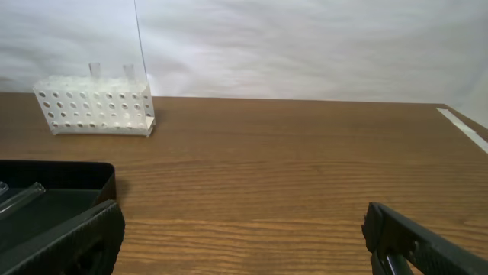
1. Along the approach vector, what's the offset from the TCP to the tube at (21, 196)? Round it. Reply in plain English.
Along the tool axis, the tube at (21, 196) sits beyond the tool tip by 14 centimeters.
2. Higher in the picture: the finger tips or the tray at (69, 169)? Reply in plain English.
In the picture, the tray at (69, 169) appears higher than the finger tips.
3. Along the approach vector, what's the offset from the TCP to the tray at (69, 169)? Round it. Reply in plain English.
Along the tool axis, the tray at (69, 169) sits beyond the tool tip by 16 centimeters.
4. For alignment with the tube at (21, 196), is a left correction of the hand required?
yep
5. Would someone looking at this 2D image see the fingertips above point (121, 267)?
Yep.
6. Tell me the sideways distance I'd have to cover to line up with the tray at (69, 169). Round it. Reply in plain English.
The TCP must translate sideways to align with the tray at (69, 169), by 24 centimeters left.
